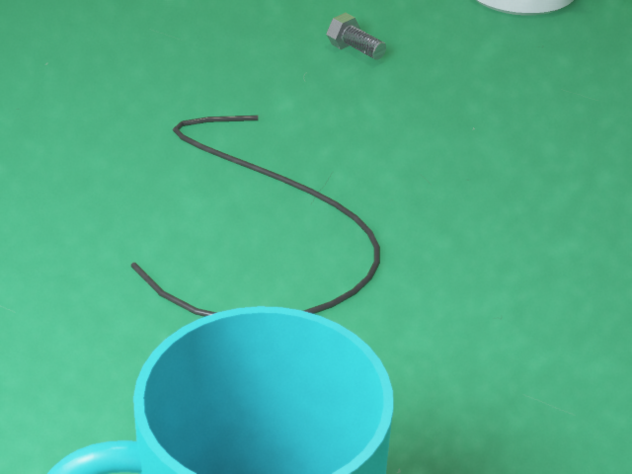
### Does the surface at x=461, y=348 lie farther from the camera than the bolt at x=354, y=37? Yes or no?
No.

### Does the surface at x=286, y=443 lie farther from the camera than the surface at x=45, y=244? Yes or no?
No.

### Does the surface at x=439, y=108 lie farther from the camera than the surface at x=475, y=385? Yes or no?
Yes.

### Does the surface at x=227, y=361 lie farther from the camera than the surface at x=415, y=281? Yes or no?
No.

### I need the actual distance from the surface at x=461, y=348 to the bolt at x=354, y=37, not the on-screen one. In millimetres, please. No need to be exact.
259

